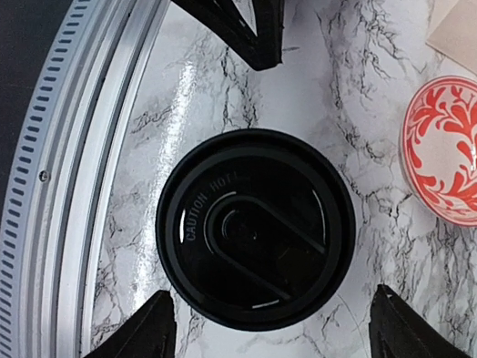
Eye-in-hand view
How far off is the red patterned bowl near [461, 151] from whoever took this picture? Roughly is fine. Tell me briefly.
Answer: Roughly 10 inches from the viewpoint.
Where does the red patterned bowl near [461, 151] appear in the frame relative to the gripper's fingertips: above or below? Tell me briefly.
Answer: The red patterned bowl near [461, 151] appears above the gripper's fingertips in the frame.
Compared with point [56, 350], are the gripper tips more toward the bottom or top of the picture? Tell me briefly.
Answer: The gripper tips are nearer the top of the picture than point [56, 350].
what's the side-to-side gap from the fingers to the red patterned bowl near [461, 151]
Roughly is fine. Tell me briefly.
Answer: Estimate: 7 inches to the right.
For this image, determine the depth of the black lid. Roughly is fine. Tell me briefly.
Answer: Estimated at 5 inches.
